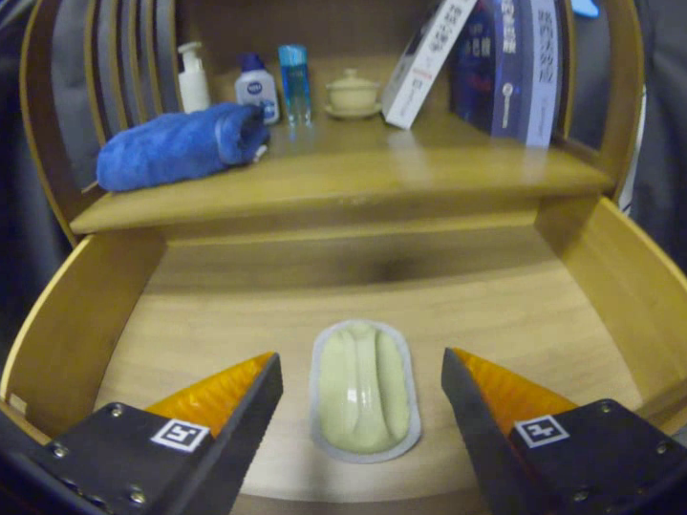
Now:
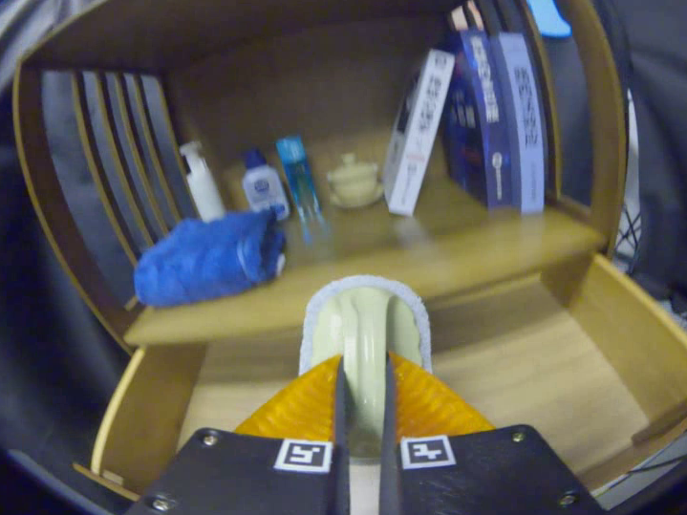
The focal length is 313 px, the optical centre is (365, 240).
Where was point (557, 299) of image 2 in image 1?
[551, 246]
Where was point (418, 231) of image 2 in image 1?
[413, 144]
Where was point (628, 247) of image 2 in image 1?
hidden
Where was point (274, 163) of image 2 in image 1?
[272, 69]
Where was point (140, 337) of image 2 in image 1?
[89, 223]
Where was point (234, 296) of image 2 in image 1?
[202, 178]
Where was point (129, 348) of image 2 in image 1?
[76, 238]
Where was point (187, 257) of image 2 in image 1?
[160, 133]
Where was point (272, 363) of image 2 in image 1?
[232, 270]
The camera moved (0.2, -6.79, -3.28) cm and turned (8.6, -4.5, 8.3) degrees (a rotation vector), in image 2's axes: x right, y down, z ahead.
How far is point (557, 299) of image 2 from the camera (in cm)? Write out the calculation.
Match in image 1: (551, 246)
Lens distortion: too large to triangulate
Depth by eye ≈ 35.3 cm
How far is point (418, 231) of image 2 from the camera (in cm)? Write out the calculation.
Match in image 1: (413, 144)
Lens distortion: too large to triangulate
Depth by eye ≈ 37.1 cm
